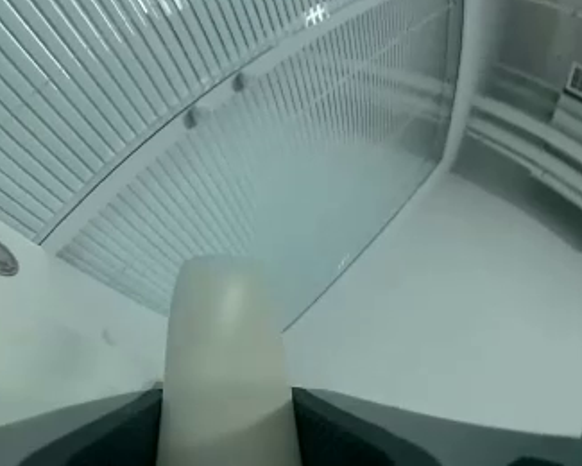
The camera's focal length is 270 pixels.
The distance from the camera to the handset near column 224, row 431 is 2.7 inches.
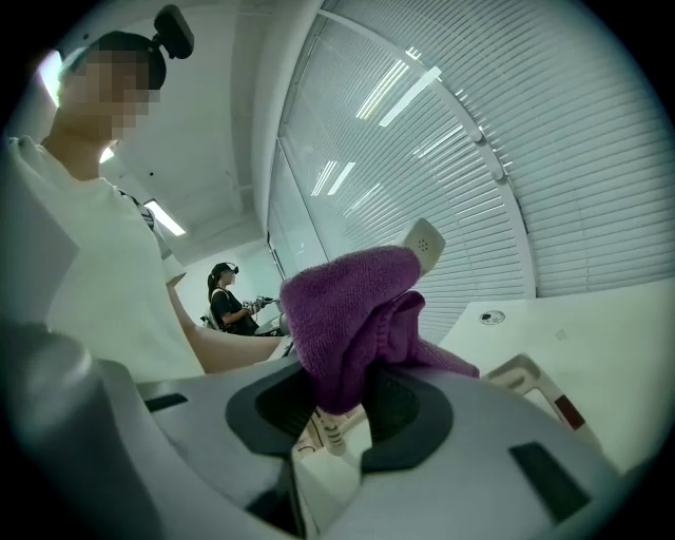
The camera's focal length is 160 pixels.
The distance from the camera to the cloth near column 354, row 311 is 3.0 inches.
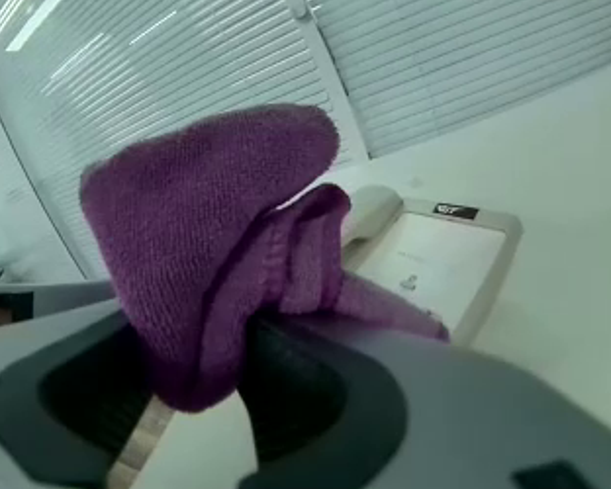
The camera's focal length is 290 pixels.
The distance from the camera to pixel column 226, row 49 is 20.4 inches.
